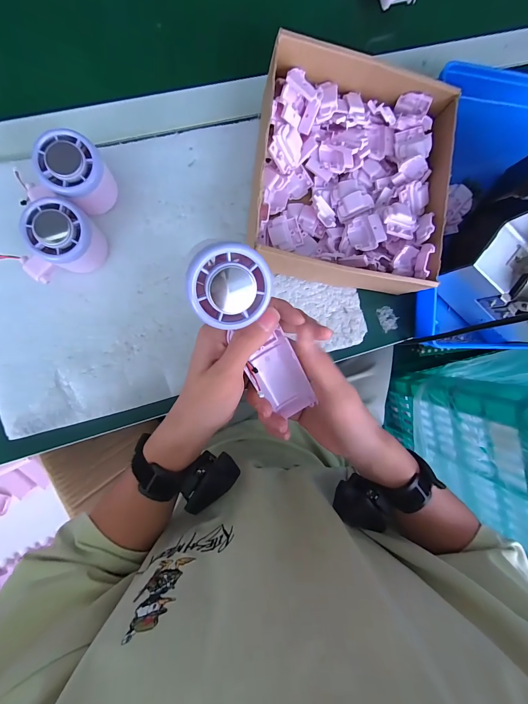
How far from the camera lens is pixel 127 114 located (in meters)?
0.352

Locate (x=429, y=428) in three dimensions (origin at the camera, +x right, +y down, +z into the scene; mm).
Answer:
(304, 140, 558)

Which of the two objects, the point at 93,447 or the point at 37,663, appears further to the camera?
the point at 93,447

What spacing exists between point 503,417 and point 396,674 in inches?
13.52

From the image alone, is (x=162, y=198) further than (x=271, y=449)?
No

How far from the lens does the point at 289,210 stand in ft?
1.117

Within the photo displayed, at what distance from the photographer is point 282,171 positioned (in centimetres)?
32.4

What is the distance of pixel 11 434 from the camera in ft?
1.070

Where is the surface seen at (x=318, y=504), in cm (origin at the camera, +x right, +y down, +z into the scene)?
(5.3, 14.8, 29.7)

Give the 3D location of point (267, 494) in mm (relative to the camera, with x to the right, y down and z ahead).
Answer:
(4, 142, 307)

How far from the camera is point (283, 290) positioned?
0.357 m

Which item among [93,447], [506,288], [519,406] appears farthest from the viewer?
[93,447]

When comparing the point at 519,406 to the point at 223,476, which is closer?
the point at 223,476

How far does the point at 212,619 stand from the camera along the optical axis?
0.617 feet

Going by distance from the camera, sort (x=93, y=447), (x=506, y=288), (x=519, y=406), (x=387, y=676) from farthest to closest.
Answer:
(x=93, y=447), (x=519, y=406), (x=506, y=288), (x=387, y=676)

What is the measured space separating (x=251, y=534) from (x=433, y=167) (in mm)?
409

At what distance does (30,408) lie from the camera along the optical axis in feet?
1.078

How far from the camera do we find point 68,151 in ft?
0.894

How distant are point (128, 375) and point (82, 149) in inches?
8.46

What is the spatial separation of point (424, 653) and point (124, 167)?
46.6 cm

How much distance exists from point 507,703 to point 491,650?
28mm

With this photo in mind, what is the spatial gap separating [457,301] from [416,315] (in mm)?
47

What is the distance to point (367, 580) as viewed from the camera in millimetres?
221
